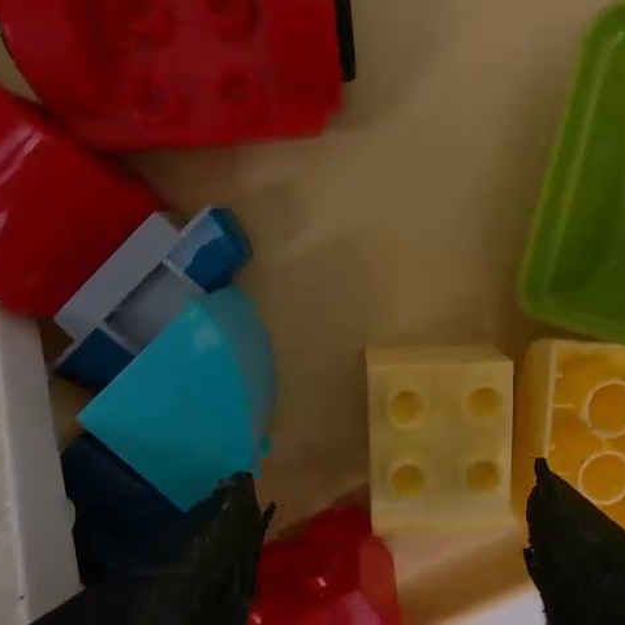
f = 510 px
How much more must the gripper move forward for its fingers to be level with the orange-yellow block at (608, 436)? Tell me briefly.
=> 0.021 m ahead.
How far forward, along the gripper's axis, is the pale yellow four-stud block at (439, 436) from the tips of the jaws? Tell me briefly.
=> It's 0.020 m.
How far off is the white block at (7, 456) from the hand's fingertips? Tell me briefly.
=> roughly 0.068 m
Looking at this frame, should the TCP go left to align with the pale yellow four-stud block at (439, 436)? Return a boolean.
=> False
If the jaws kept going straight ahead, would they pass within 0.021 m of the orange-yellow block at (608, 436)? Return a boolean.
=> False
